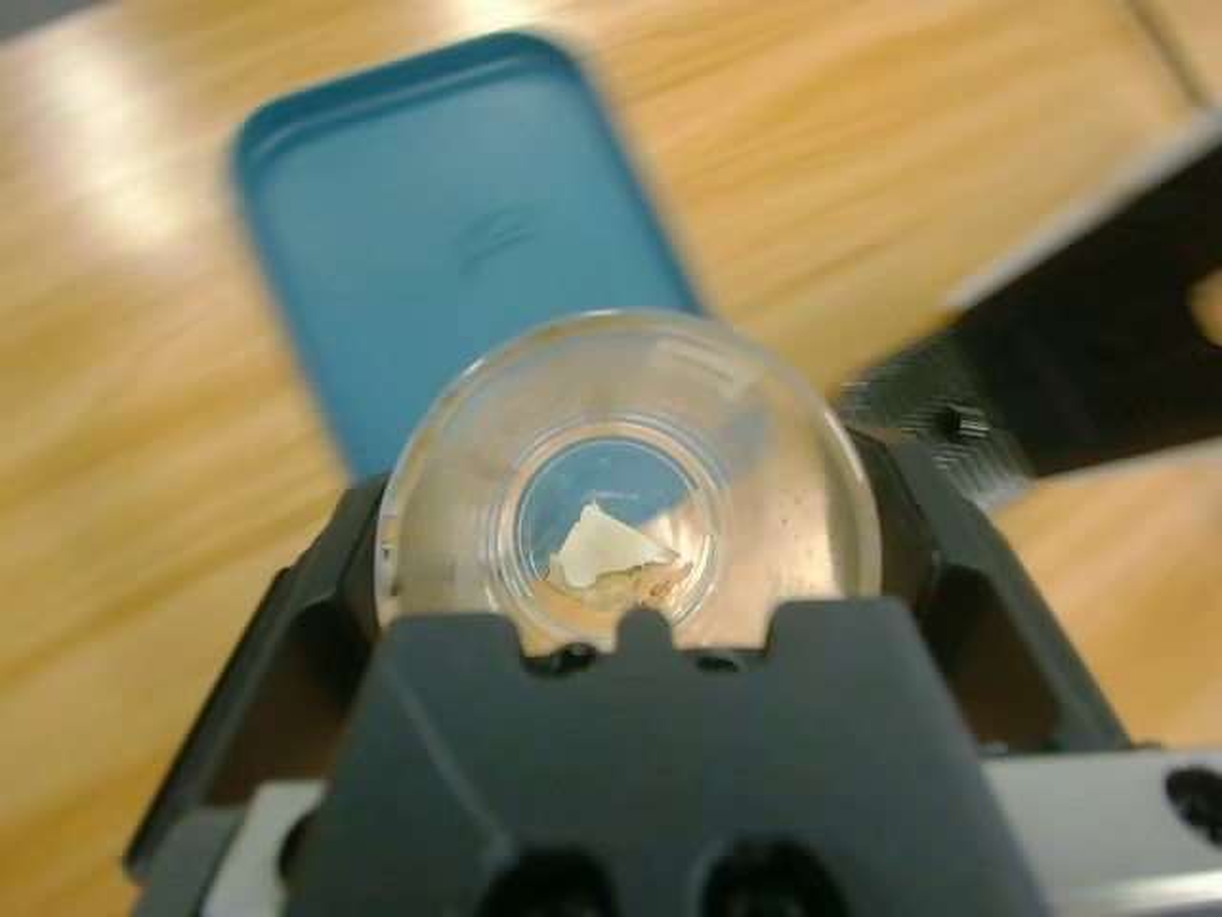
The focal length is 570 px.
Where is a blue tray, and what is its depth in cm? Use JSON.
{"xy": [443, 199], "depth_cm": 25.3}
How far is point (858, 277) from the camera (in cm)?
28.2
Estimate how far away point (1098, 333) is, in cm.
20.4
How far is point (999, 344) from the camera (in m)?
0.243
